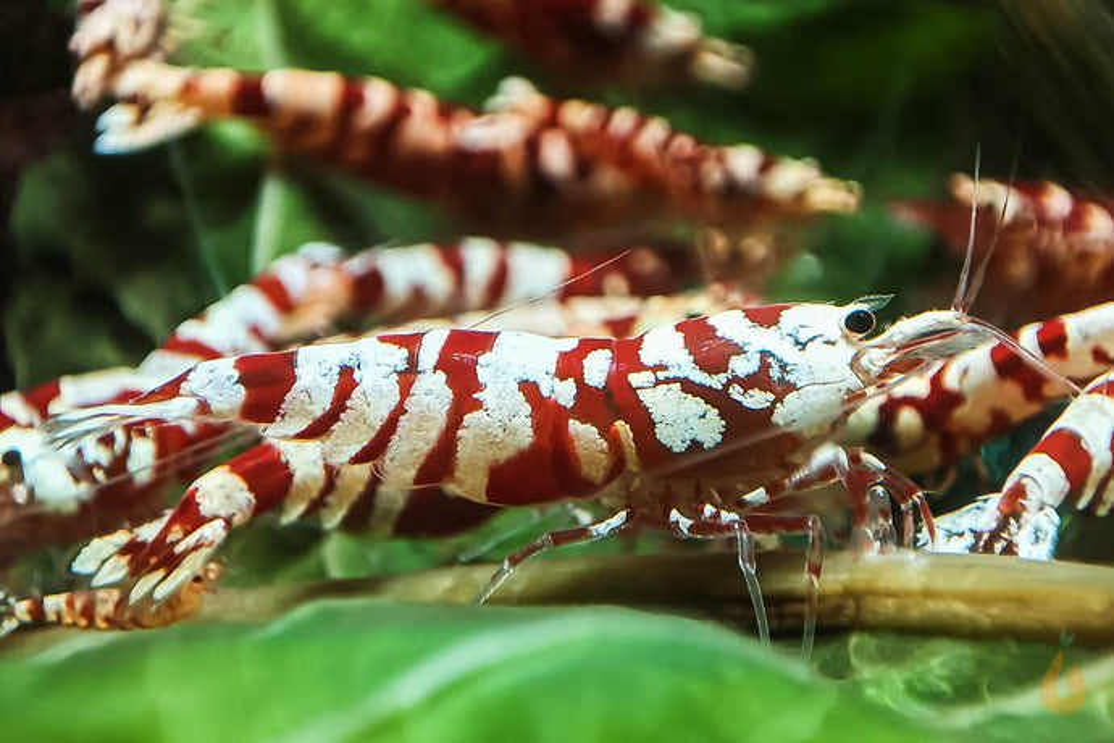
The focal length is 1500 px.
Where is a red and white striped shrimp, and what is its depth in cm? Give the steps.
Location: (477, 151)
Edges: (115, 92), (851, 202)
Span in the image = √((851 − 115)² + (202 − 92)²) = 744 px
Real span ≈ 2.4 cm
Depth = focal length × real span / span in the image = 1500 × 2.4 / 744 = 4.8 cm
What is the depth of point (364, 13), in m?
0.049
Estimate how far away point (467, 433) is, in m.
0.030
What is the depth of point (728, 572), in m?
0.028
